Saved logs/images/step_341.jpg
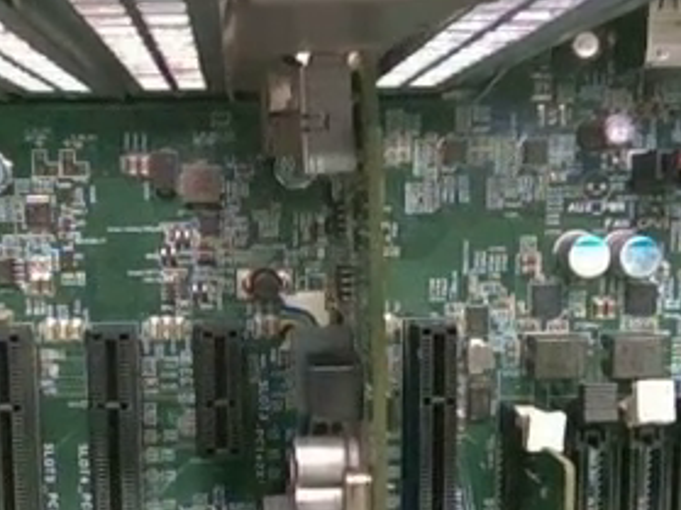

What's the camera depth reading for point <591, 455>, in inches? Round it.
~8 in
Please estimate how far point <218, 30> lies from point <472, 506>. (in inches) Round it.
~5 in
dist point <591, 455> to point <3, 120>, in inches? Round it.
~5 in
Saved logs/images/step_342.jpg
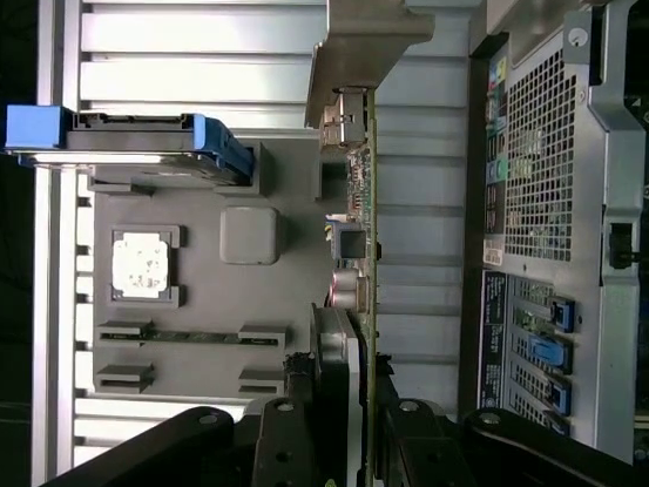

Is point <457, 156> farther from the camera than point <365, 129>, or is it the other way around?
Point <457, 156>
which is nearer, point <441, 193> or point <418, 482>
Point <418, 482>
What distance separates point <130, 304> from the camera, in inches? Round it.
~14 in
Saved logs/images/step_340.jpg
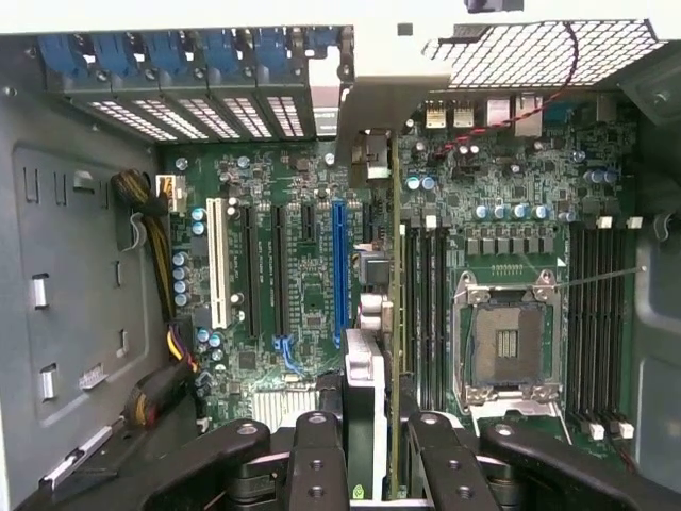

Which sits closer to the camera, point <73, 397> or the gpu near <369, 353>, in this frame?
The gpu near <369, 353>
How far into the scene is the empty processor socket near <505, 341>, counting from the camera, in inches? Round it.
~12 in
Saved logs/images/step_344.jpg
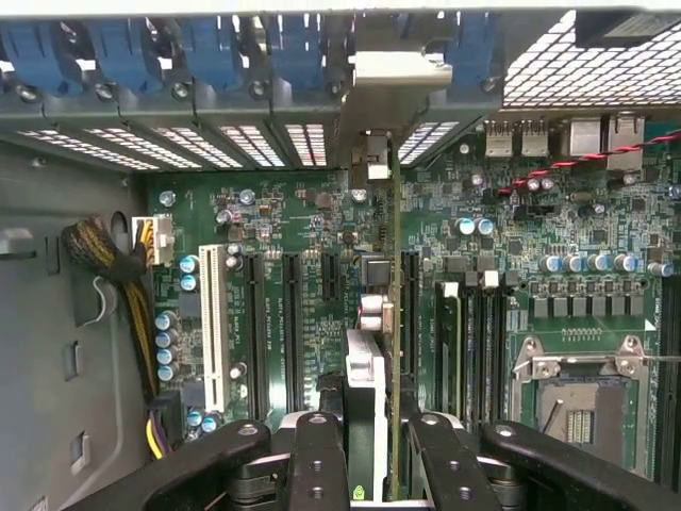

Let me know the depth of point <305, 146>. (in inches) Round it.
~6 in
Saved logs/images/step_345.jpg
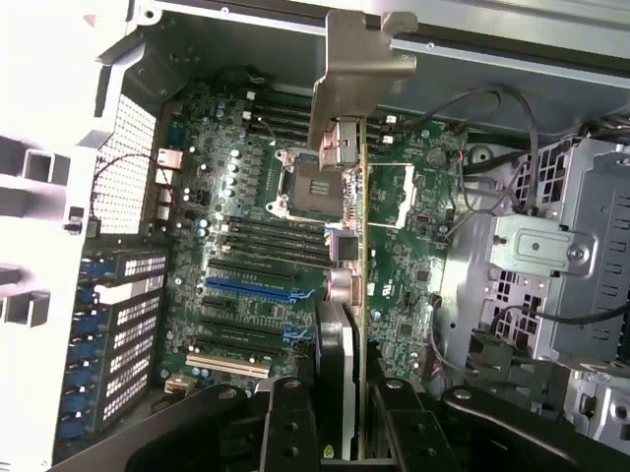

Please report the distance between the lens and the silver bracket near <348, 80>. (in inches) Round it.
~4 in
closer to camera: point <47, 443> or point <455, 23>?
Point <47, 443>
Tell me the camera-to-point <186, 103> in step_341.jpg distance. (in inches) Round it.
~7 in
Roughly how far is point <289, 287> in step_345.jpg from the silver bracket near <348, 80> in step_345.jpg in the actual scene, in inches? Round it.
~12 in
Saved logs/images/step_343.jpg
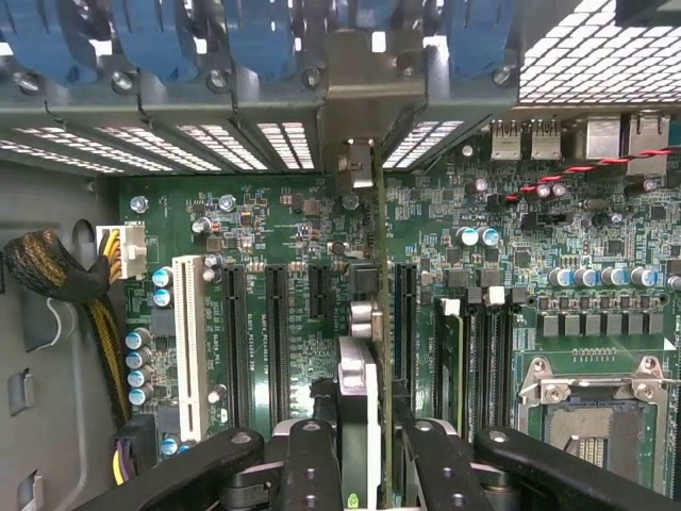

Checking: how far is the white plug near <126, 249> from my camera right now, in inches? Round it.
~7 in
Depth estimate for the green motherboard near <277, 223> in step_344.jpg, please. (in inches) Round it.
~9 in
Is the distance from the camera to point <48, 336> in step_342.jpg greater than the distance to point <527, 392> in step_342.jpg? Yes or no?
Yes
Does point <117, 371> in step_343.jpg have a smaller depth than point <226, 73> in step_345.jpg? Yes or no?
Yes
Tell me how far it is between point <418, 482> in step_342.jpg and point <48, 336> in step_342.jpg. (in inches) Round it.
~15 in
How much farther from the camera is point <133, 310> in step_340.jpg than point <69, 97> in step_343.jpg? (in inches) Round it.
6 in
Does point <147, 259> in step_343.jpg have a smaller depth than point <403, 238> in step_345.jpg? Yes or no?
Yes
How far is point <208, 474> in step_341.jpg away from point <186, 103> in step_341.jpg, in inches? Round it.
~3 in
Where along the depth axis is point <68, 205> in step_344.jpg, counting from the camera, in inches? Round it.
~6 in
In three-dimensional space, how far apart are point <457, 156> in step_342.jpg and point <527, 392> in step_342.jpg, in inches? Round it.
~7 in
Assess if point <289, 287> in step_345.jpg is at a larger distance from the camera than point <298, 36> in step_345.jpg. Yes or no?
Yes
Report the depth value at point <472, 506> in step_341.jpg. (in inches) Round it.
~8 in
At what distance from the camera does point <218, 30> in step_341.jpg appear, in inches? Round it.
~5 in
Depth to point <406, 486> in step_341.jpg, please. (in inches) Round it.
~8 in
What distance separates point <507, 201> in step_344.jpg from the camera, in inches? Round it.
~9 in
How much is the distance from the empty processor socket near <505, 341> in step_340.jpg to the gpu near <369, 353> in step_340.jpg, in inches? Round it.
~8 in
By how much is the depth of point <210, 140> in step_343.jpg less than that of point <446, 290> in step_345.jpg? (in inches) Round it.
12 in
